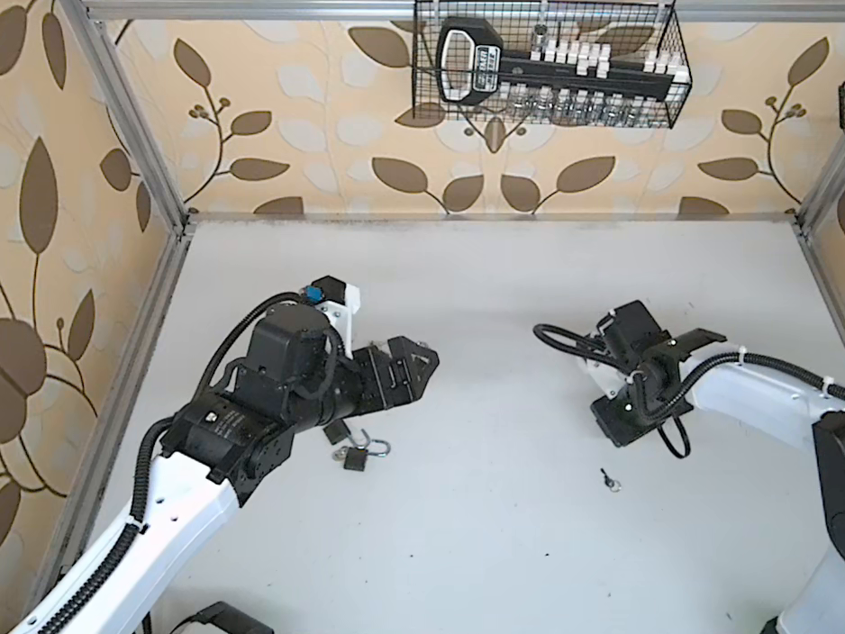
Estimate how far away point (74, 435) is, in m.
0.966
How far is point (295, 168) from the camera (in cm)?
118.6
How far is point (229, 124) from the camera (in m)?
1.121
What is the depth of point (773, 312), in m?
1.087
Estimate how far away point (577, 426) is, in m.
0.957
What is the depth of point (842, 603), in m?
0.564
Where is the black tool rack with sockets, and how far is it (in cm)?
(566, 80), 84.5 cm
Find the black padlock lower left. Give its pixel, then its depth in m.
(355, 459), 0.925 m
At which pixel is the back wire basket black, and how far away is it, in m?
(492, 49), 0.840 m
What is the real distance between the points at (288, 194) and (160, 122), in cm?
24.6
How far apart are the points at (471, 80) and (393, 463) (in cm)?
53.8
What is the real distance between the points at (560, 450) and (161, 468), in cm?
60.8
